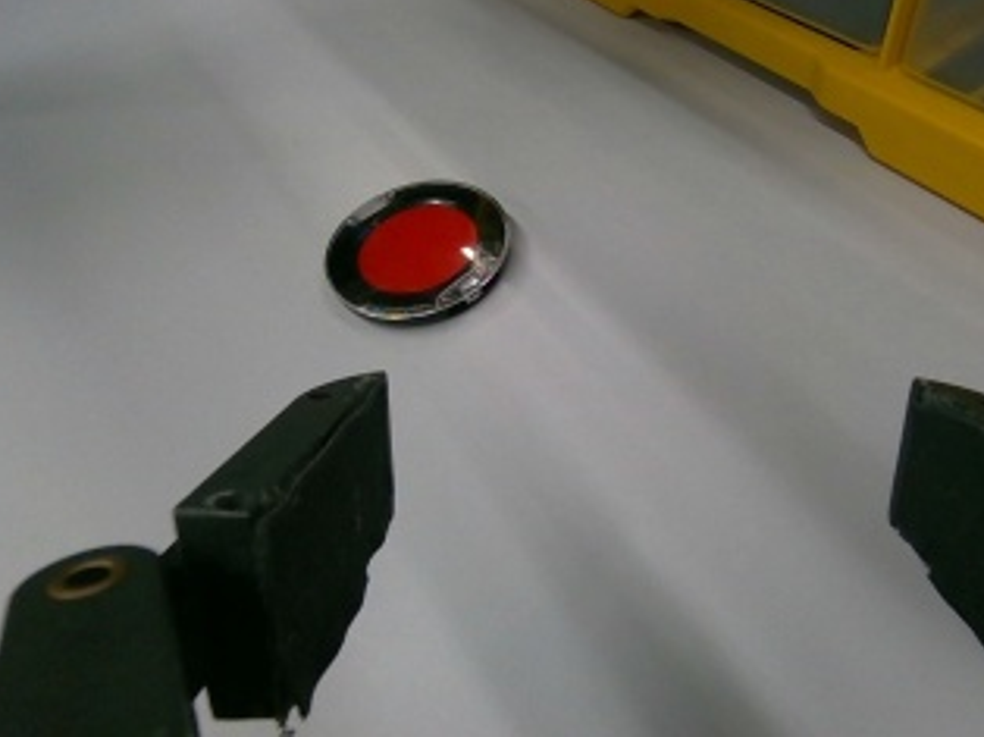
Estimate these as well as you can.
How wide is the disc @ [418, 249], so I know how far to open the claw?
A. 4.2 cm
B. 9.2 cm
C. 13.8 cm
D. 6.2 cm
D
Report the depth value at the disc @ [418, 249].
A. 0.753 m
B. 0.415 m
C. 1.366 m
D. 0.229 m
D
